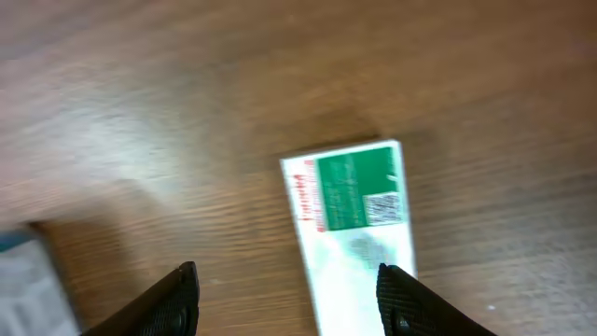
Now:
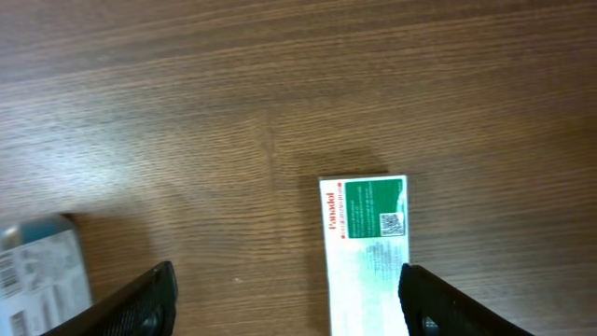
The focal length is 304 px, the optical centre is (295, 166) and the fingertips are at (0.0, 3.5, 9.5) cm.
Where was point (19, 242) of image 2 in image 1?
out of view
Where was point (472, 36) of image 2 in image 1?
out of view
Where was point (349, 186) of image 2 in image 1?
[322, 163]
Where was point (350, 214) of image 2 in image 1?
[327, 200]
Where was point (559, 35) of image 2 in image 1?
out of view
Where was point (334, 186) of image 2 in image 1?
[303, 165]
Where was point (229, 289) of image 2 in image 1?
[208, 292]
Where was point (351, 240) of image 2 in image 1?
[332, 234]
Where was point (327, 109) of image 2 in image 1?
[292, 62]
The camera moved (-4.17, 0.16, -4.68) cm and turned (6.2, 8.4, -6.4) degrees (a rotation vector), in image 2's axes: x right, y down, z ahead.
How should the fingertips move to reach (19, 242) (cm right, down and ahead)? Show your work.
Match in image 1: out of view, so can't triangulate
Estimated depth ≈ 16.9 cm
Right of the camera ≈ -15.6 cm
Down from the camera ≈ 4.2 cm
Offset = (right, down, depth) - fingertips = (-15.6, 4.2, 16.9) - (0.0, 3.5, 9.5) = (-15.6, 0.7, 7.4) cm
Between the fingers? no
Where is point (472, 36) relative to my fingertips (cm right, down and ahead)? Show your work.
Match in image 1: out of view, so can't triangulate
Estimated depth ≈ 20.1 cm
Right of the camera = (x - centre x) · depth / focal length = (472 - 295) · 20.1 / 304 = 11.7 cm
Down from the camera = (y - centre y) · depth / focal length = (36 - 166) · 20.1 / 304 = -8.6 cm
Offset = (right, down, depth) - fingertips = (11.7, -8.6, 20.1) - (0.0, 3.5, 9.5) = (11.7, -12.1, 10.6) cm
Between the fingers? no
